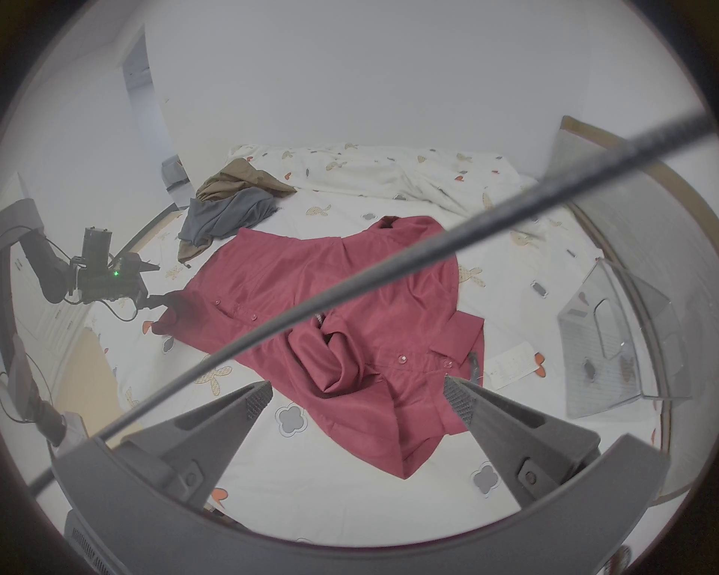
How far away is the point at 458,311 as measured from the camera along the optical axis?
292mm

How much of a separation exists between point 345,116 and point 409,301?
1.091 meters

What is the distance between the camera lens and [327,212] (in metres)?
0.574

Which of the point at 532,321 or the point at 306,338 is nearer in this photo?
the point at 306,338

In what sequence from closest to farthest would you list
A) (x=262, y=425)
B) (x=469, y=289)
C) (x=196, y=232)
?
1. (x=262, y=425)
2. (x=469, y=289)
3. (x=196, y=232)

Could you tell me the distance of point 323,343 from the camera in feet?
0.767

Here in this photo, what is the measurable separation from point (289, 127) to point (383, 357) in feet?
4.442

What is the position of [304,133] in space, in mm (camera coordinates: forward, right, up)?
(957, -328, 928)

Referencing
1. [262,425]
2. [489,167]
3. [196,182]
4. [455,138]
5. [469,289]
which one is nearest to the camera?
[262,425]

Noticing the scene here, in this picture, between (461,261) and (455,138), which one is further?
(455,138)

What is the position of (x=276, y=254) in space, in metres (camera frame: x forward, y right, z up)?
(0.415, -0.187, 0.076)

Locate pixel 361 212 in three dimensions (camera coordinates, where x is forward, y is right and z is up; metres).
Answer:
(0.555, 0.008, 0.224)

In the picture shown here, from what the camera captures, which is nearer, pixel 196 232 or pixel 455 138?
pixel 196 232

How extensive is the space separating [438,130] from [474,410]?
3.823 ft

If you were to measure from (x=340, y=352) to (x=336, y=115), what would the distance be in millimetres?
1200

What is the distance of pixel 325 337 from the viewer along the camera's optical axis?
24.3cm

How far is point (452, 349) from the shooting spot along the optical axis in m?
0.253

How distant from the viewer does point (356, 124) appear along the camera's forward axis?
86.2 centimetres

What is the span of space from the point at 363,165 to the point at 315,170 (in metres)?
0.230

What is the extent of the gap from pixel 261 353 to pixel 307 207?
1.631ft

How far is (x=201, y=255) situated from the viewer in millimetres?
506

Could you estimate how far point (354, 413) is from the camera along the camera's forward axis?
187 millimetres

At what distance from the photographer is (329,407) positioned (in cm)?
19.6
